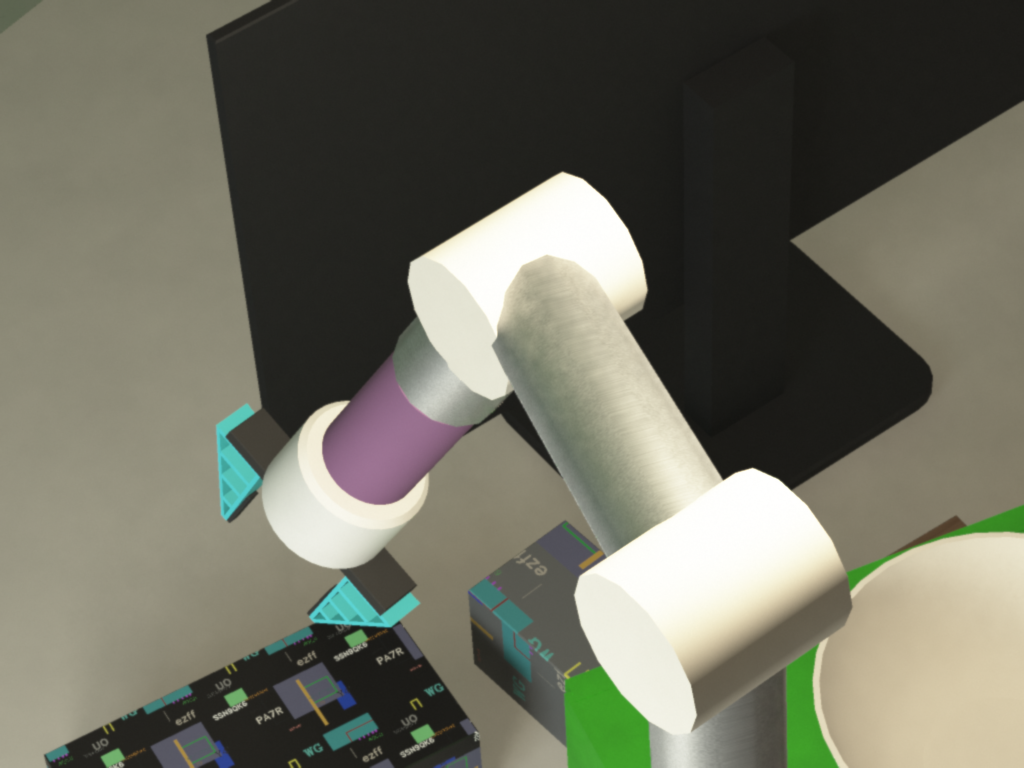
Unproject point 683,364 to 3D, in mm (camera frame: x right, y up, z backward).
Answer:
(102, 12, -2015)

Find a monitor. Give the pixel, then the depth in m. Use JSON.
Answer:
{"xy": [653, 132], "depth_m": 1.800}

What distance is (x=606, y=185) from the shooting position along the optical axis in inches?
70.98

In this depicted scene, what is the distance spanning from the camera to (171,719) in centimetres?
179.5

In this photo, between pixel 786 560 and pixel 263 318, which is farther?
pixel 263 318

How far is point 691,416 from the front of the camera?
1.986 metres

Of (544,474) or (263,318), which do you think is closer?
(263,318)

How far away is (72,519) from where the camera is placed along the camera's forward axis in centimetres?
197.0

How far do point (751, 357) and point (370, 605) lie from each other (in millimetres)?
577

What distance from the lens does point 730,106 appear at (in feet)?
5.844

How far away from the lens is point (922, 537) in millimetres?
1910

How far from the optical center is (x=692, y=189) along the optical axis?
1.839 meters

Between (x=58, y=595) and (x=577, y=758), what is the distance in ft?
1.290

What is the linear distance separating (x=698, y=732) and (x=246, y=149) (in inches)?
22.21

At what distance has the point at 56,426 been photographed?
201.7cm

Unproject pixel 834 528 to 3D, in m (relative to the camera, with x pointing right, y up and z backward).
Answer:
(0.185, -0.083, -1.943)

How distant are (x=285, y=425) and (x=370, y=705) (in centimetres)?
15.9

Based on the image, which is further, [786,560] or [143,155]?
[143,155]
